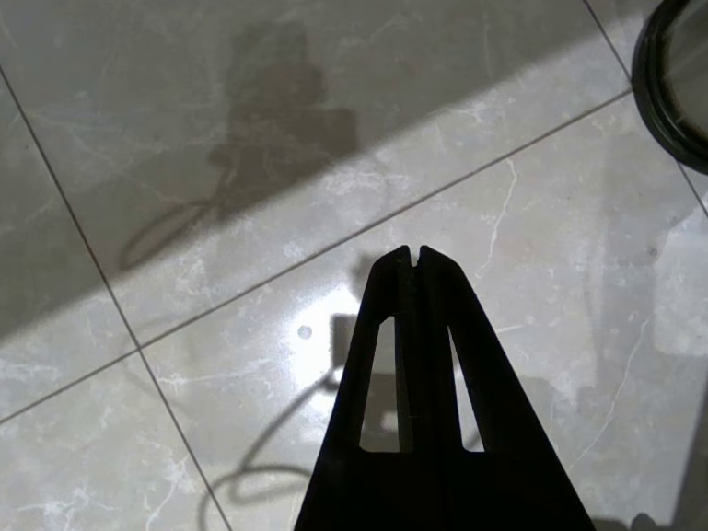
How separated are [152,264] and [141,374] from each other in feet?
0.38

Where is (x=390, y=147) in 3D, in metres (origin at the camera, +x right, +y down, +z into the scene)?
(0.040, -0.127, 0.659)

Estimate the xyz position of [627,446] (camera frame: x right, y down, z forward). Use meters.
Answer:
(0.286, 0.190, 0.613)

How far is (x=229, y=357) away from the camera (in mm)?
633

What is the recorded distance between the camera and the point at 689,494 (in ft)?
1.99

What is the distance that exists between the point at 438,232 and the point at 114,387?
38.1 centimetres

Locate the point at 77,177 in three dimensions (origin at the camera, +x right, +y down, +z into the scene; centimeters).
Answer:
(-29.9, -9.5, 66.1)

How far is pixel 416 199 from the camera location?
65.1 cm

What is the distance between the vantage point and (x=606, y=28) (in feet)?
2.20

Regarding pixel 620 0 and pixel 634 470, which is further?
pixel 620 0

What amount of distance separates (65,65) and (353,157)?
0.33 m

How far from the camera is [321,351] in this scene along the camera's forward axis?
0.63m

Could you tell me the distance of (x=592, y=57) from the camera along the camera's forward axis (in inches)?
26.27

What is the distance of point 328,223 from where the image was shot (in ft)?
2.13

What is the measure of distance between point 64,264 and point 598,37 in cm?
63.2

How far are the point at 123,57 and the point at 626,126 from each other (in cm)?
55.5

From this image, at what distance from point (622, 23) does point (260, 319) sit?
51.3 cm

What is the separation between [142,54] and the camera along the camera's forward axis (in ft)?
2.22

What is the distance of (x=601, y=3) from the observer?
2.214ft
